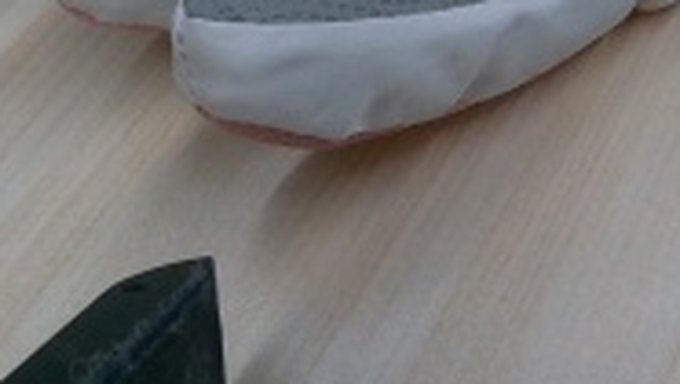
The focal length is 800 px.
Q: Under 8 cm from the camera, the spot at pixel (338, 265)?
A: No
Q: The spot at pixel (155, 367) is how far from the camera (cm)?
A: 7.6
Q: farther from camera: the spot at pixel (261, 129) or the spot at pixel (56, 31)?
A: spot at pixel (56, 31)
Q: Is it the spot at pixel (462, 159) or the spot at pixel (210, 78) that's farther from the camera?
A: spot at pixel (462, 159)
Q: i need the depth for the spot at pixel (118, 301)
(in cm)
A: 8.1
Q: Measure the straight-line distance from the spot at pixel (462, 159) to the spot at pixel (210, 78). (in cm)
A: 4.3
